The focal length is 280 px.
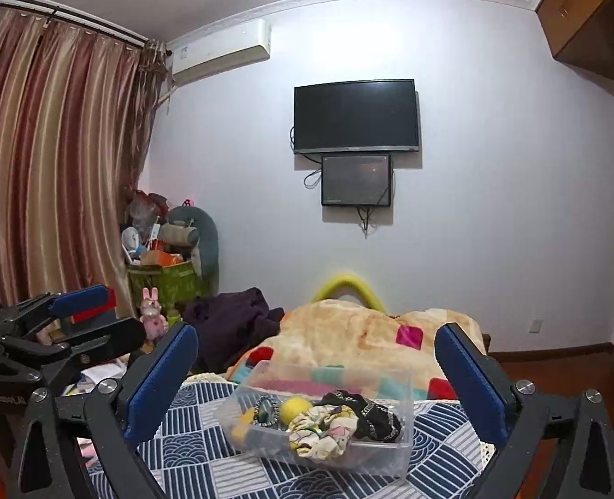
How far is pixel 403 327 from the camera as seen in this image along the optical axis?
32.59 inches

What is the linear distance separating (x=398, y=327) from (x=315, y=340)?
0.849 ft

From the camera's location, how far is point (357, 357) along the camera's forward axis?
73.9cm

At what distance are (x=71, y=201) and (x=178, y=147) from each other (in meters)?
0.917

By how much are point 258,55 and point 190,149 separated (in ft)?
2.765

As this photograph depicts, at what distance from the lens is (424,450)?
0.282 metres

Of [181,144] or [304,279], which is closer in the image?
[304,279]

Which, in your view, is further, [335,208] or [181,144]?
[181,144]

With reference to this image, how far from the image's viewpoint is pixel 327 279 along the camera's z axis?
5.608 ft

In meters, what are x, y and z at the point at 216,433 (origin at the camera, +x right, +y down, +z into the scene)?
(-0.142, 0.283, 0.358)

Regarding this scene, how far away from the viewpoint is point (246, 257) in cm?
185.6

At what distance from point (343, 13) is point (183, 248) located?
1.931 meters

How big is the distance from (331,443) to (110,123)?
2237 millimetres

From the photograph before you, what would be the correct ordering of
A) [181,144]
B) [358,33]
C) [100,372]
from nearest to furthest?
1. [100,372]
2. [358,33]
3. [181,144]

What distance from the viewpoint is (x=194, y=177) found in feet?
6.268

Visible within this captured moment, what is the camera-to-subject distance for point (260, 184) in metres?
1.757

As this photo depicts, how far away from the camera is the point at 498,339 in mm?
1419

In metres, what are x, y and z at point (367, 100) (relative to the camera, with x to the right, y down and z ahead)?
(0.333, -0.831, 1.410)

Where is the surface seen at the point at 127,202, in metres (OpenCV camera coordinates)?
(-1.380, -0.357, 1.865)

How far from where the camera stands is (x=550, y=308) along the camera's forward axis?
1276 millimetres

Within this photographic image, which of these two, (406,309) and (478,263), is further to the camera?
(406,309)

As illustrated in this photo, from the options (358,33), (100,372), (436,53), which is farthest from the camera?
(358,33)

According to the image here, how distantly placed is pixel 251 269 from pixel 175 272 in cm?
50.6
